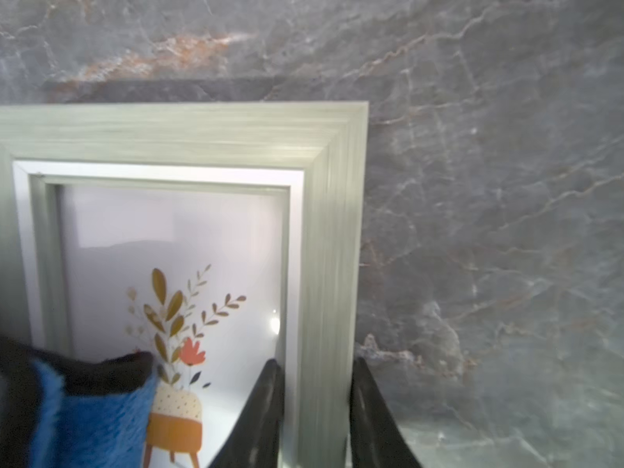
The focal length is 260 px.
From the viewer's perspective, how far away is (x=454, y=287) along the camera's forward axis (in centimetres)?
9.1

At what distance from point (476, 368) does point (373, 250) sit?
0.05m

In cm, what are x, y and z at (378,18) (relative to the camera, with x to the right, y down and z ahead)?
(2.1, -6.5, 8.4)

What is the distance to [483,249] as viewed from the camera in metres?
0.09

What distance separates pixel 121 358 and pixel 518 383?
15.0 centimetres

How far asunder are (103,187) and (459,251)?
0.13 m

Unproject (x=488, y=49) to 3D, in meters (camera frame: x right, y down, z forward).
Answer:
(0.054, -0.052, 0.080)

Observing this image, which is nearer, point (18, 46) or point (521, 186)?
point (521, 186)

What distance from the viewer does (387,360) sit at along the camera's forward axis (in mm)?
98

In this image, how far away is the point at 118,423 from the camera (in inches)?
3.48

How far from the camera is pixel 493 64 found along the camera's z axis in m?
0.08

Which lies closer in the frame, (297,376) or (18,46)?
(297,376)

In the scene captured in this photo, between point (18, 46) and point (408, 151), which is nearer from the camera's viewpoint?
point (408, 151)

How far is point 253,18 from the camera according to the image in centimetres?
9.0

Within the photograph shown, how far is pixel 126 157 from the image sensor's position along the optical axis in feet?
0.29

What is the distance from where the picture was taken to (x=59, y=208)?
10.7 centimetres

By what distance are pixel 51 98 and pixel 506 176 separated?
0.18 m

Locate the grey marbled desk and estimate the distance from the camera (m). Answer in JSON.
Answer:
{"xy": [522, 202], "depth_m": 0.084}
